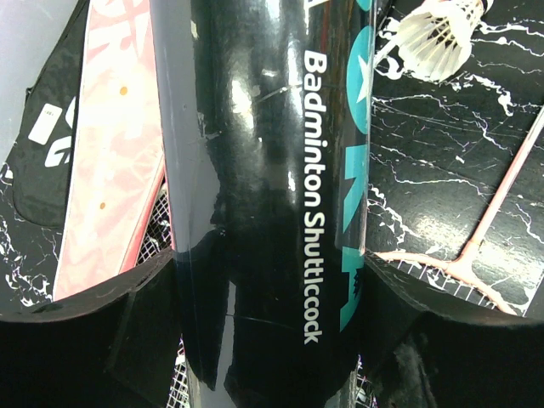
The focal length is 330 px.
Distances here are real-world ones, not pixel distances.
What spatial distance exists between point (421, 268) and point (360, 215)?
0.718 ft

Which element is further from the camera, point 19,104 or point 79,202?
point 19,104

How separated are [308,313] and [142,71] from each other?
41.5 cm

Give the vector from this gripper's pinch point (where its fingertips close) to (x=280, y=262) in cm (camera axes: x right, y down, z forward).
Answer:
(0.4, -0.5, -6.1)

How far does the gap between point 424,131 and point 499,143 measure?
0.200 ft

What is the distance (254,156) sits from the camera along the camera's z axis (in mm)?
82

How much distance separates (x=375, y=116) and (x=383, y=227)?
0.358ft

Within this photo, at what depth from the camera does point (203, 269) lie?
0.09 meters

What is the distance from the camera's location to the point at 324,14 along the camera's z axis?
0.08 meters

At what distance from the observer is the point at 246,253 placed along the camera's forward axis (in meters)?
0.09

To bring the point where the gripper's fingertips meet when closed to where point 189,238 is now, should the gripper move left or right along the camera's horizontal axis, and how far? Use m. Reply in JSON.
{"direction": "left", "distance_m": 0.022}

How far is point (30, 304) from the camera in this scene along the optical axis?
458 millimetres

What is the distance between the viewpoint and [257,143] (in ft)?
0.27

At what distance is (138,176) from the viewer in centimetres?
38.8

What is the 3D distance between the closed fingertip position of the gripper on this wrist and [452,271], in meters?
0.18

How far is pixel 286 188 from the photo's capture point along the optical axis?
0.08m

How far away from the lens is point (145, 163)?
38.8 cm

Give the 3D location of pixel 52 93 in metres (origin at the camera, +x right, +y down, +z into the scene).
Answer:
(-0.336, -0.174, 0.499)

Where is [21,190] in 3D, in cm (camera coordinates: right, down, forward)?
(-36.6, -2.4, 47.7)

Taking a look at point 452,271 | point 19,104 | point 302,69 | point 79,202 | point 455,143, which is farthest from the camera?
point 19,104

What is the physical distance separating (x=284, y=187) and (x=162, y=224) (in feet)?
1.12

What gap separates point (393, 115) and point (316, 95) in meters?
0.27

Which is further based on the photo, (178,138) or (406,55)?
(406,55)

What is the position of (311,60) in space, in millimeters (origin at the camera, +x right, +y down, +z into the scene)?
(9, -35, 78)

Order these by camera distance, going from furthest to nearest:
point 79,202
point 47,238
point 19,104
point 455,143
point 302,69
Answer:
1. point 19,104
2. point 47,238
3. point 79,202
4. point 455,143
5. point 302,69

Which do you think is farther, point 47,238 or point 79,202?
point 47,238

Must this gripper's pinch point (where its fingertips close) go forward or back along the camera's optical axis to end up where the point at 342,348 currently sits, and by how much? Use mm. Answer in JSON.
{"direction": "back", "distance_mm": 46}
